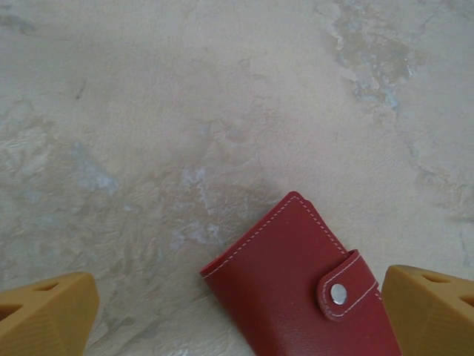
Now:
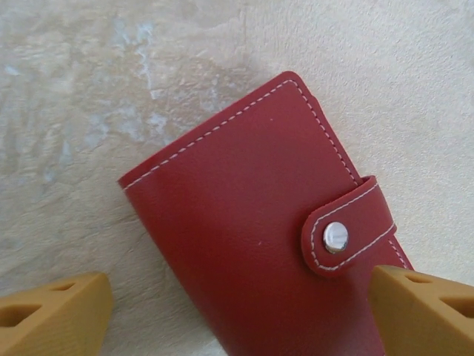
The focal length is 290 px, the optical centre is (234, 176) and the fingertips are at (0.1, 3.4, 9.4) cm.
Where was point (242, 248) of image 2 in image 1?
[282, 307]
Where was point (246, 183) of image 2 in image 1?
[279, 264]
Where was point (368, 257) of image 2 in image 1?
[363, 306]
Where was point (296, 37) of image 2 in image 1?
[292, 163]
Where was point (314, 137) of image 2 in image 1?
[314, 230]
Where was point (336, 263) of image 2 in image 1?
[342, 311]
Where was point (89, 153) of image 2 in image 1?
[174, 254]
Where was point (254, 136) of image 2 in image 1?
[279, 234]
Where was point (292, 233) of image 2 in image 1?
[311, 294]
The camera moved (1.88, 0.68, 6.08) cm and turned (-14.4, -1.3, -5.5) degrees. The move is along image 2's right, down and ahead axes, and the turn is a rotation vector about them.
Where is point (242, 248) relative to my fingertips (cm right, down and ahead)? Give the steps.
In image 1: (282, 307)
Lens distortion: small
With the camera's turn undone = (282, 307) rotated by (14.4, 1.3, 5.5) degrees = (276, 231)
Shift in x = 276 − 242 = 34 px
Pixels from centre = 276 − 234 = 42 px
Depth = (focal length × move right − pixels from centre × move ahead) / shift = (290 × 1.88 − 42 × 6.08) / 34 = (545.2 − 255.36) / 34 = 289.84 / 34 = 8.5 cm
Right of the camera = (x − centre x) × depth / focal length = (242 − 234) × 8.5 / 290 = 0.2 cm
Down from the camera = (y − centre y) × depth / focal length = (248 − 176) × 8.5 / 290 = 2.1 cm
From the fingertips = (right, down, depth) − fingertips = (0.2, 2.1, 8.5) − (0.1, 3.4, 9.4) = (0.1, -1.3, -0.9) cm
Is that point where the fingertips would close? maybe
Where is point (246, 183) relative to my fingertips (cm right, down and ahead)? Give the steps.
In image 1: (279, 264)
Lens distortion: small
With the camera's turn undone = (279, 264) rotated by (14.4, 1.3, 5.5) degrees = (279, 193)
Shift in x = 279 − 246 = 33 px
Pixels from centre = 279 − 234 = 45 px
Depth = (focal length × move right − pixels from centre × move ahead) / shift = (290 × 1.88 − 45 × 6.08) / 33 = (545.2 − 273.6) / 33 = 271.6 / 33 = 8.2 cm
Right of the camera = (x − centre x) × depth / focal length = (246 − 234) × 8.2 / 290 = 0.3 cm
Down from the camera = (y − centre y) × depth / focal length = (183 − 176) × 8.2 / 290 = 0.2 cm
From the fingertips = (right, down, depth) − fingertips = (0.3, 0.2, 8.2) − (0.1, 3.4, 9.4) = (0.2, -3.2, -1.2) cm
Is that point where the fingertips would close? no
